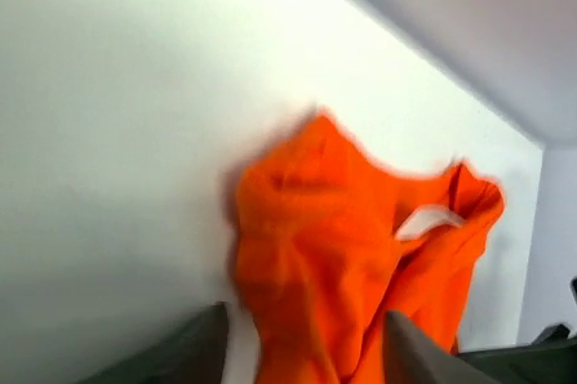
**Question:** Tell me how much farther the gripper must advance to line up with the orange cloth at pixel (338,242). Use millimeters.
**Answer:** Approximately 27 millimeters

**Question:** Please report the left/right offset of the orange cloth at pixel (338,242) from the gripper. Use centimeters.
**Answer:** 1.1 centimeters right

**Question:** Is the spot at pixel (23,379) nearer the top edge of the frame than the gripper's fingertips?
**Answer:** No

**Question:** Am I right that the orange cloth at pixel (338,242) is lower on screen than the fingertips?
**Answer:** No

